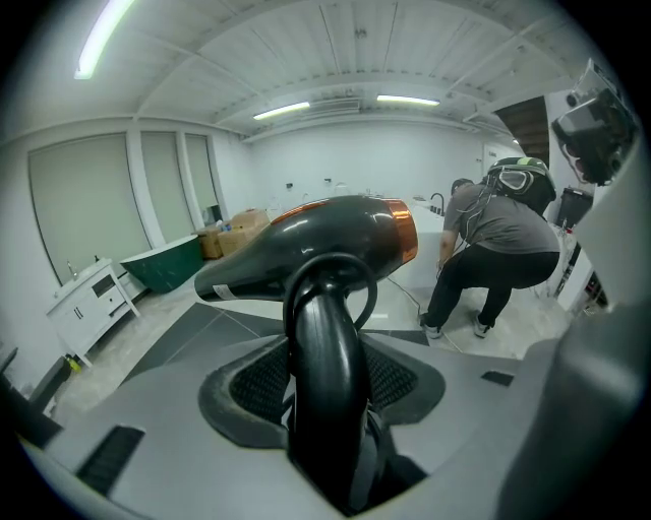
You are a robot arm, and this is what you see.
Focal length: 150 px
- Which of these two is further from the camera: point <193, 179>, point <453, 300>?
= point <193, 179>
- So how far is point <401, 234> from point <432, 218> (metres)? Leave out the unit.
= 2.00
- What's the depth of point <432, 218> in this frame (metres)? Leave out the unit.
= 1.56
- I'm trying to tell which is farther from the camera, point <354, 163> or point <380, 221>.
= point <354, 163>
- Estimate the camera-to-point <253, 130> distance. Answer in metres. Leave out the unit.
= 3.51
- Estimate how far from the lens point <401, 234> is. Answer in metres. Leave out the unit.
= 0.09
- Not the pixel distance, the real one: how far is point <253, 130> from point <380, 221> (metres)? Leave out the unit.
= 5.57
